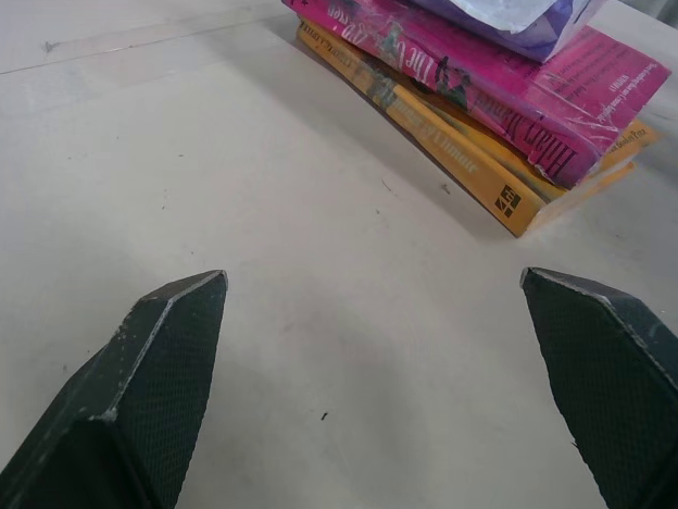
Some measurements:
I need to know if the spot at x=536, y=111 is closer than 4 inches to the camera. No
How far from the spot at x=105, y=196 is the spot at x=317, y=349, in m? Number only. 0.121
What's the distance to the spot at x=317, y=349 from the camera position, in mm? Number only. 169
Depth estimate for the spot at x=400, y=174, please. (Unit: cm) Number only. 25.6
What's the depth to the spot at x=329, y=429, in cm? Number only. 15.0
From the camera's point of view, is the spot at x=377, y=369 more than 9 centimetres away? Yes
